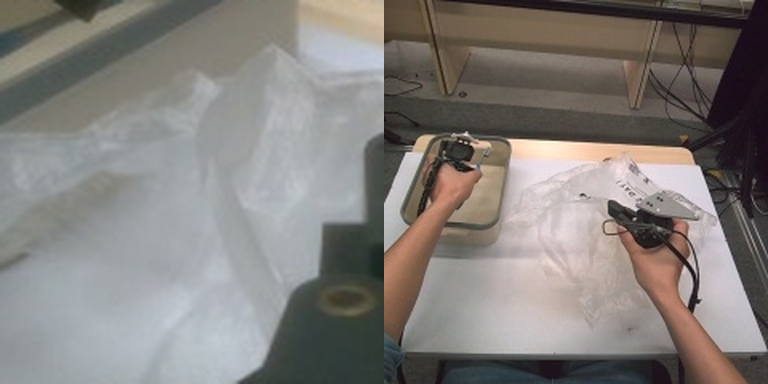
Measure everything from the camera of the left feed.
Question: Guess how far the point at (x=271, y=31) is from the lens. Tell me briefly.
Answer: 416mm, roughly.

Question: How far away from the viewer does the bin near (x=125, y=66) sit? Answer in a sentence.
Answer: The bin near (x=125, y=66) sits about 340mm away.

Question: Distance of the point at (x=317, y=53) from the lens? Tell me briefly.
Answer: About 461mm.

Question: hey which is further back, the point at (x=141, y=72) or the point at (x=209, y=340)
Answer in a sentence.
Answer: The point at (x=141, y=72), it's more distant.

